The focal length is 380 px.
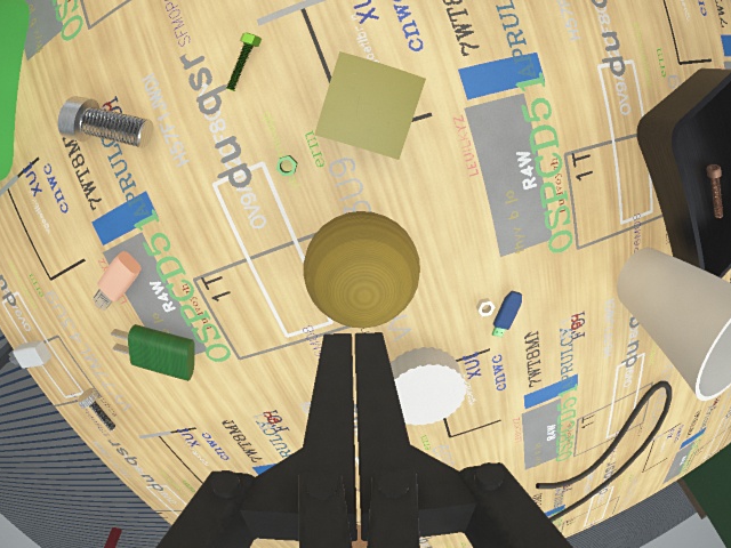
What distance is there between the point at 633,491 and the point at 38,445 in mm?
2566

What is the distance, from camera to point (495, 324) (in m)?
0.23

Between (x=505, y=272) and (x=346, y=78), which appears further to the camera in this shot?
(x=505, y=272)

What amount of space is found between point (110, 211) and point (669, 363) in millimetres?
467

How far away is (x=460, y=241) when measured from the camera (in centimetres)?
21.1

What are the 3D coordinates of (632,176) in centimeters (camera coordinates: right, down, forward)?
(17.3, -6.3, 19.7)

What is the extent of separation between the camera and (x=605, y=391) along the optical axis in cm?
27.3

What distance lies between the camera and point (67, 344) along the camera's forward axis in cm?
22.8

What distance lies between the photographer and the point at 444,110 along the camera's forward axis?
0.18 meters

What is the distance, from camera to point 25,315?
0.22 metres

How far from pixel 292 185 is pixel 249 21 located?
9.2 cm

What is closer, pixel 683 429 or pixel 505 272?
pixel 505 272

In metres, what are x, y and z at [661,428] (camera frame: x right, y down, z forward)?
(0.340, 0.176, 0.314)

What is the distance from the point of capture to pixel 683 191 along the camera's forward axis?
0.556ft

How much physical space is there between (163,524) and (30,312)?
229.1 cm

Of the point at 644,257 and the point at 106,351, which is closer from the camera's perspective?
the point at 644,257

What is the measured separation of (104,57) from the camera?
15.3 cm
